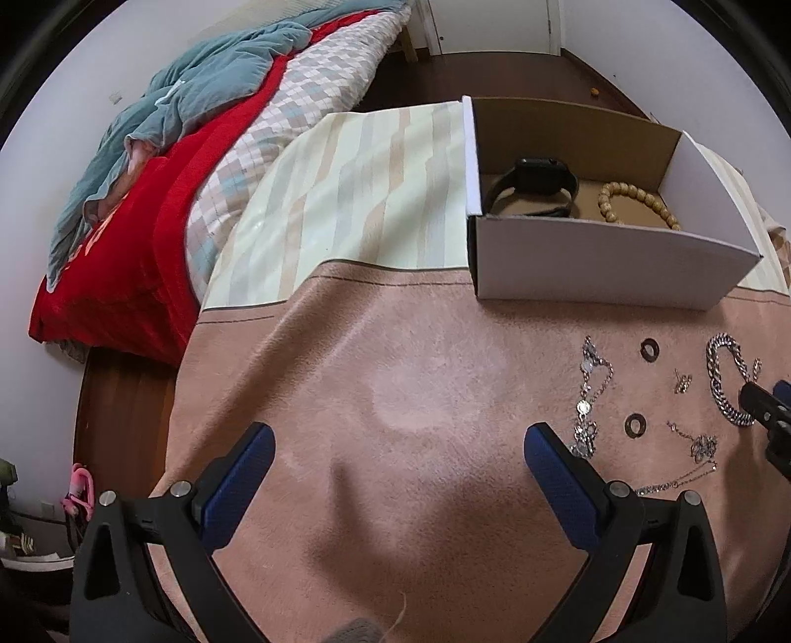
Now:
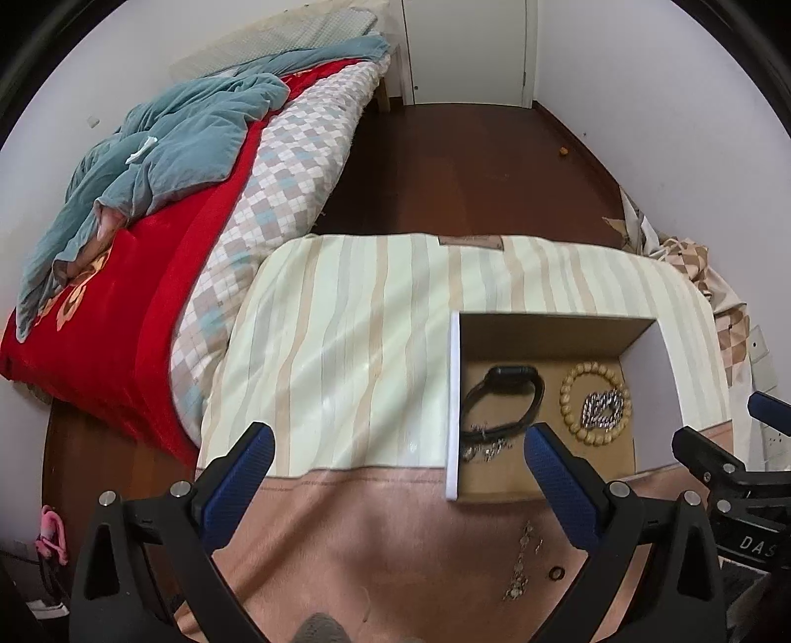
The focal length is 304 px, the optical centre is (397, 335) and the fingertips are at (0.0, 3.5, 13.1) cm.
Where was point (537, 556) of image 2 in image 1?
[608, 393]
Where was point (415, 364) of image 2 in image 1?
[436, 173]
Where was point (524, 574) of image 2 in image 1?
[592, 419]
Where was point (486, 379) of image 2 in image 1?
[511, 171]
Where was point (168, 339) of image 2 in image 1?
[189, 201]
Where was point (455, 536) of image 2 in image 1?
[492, 352]
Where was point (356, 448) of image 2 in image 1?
[367, 239]
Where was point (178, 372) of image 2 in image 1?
[194, 228]
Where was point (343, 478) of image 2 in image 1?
[350, 274]
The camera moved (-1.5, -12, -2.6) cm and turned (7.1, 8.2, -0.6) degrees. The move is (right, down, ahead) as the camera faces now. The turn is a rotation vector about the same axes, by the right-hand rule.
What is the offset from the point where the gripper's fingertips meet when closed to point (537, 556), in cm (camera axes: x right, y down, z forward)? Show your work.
Match in image 1: (608, 393)
Lens distortion: too large to triangulate
Depth by eye ≈ 16.8 cm
Right of the camera ≈ 10.7 cm
Down from the camera ≈ 16.9 cm
From the fingertips = (right, down, depth) - fingertips = (10.7, 16.9, 16.8) - (0.0, 3.5, 13.1) = (10.7, 13.4, 3.7) cm
Is that point where the fingertips would close? no
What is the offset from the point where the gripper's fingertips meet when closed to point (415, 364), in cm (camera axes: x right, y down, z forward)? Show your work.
Match in image 1: (436, 173)
Lens distortion: too large to triangulate
Depth by eye ≈ 24.7 cm
Right of the camera = (x - centre x) · depth / focal length = (415 - 397) · 24.7 / 304 = 1.5 cm
Down from the camera = (y - centre y) · depth / focal length = (364 - 335) · 24.7 / 304 = 2.4 cm
From the fingertips = (right, down, depth) - fingertips = (1.5, 2.4, 24.7) - (0.0, 3.5, 13.1) = (1.5, -1.1, 11.6) cm
Is that point where the fingertips would close? no
